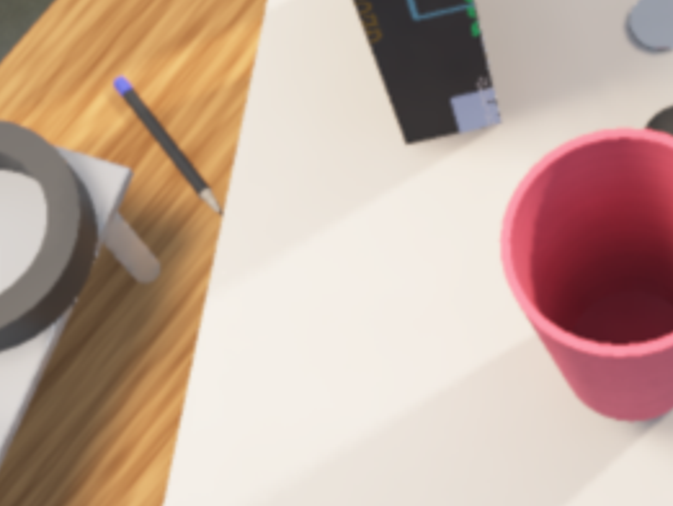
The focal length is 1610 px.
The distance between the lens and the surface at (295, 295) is 593mm.
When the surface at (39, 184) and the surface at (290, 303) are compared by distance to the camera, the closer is the surface at (290, 303).
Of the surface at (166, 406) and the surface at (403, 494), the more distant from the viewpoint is the surface at (166, 406).
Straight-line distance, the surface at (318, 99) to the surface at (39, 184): 173mm.
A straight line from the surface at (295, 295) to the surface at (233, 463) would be 66mm long.
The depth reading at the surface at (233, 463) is 573mm.
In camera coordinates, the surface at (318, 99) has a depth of 620mm.
